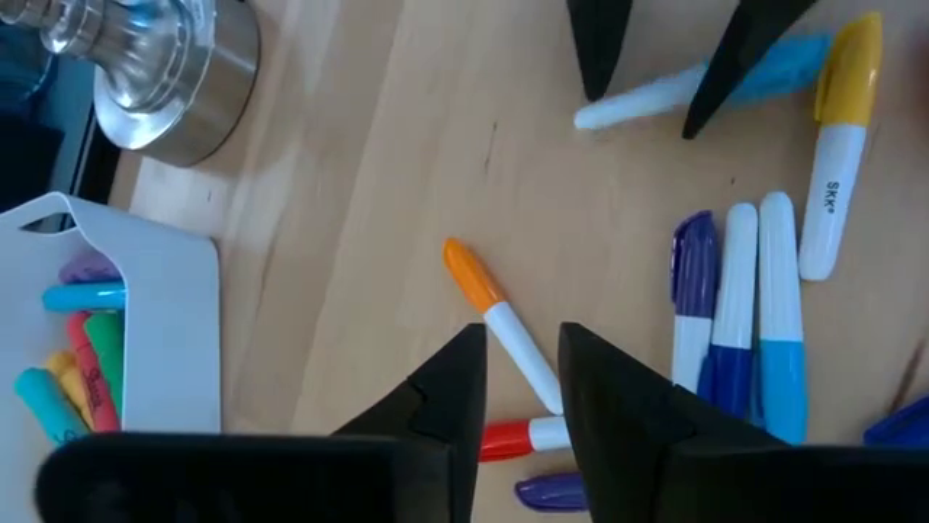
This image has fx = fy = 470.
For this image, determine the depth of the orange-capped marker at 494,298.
19.9 cm.

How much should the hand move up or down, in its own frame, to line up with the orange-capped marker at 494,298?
Down 2.5 cm.

